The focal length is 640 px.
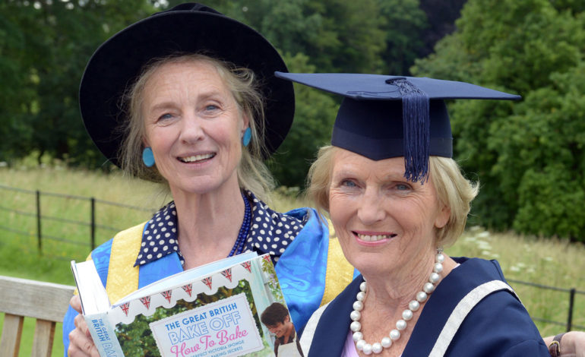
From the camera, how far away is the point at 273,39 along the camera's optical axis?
3159 cm

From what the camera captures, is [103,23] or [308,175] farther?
[103,23]

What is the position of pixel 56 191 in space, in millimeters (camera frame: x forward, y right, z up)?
(11875, -4380, -247)

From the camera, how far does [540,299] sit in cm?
711

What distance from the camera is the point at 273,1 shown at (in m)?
31.8

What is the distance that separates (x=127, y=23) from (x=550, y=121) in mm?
15163

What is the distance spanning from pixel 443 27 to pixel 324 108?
14740 millimetres

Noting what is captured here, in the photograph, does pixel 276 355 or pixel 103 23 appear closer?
pixel 276 355

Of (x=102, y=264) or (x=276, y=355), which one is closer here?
(x=276, y=355)

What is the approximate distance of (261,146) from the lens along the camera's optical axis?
2891 mm

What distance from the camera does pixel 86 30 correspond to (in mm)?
22188

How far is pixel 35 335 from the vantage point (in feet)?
9.41

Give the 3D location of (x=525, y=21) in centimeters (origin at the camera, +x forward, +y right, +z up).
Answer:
(2219, 808, 544)

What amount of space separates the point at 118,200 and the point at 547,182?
48.6 ft

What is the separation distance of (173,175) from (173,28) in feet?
1.84

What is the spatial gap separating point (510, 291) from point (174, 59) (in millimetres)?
1486

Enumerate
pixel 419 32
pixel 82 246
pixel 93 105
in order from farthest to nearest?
pixel 419 32 → pixel 82 246 → pixel 93 105

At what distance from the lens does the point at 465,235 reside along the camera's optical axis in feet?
33.1

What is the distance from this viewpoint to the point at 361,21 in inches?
1410

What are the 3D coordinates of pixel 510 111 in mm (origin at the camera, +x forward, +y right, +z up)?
(22891, 7817, 2406)

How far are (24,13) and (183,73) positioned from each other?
21560 millimetres

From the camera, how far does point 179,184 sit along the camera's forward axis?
2.45 meters

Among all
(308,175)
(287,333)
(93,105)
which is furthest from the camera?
(93,105)
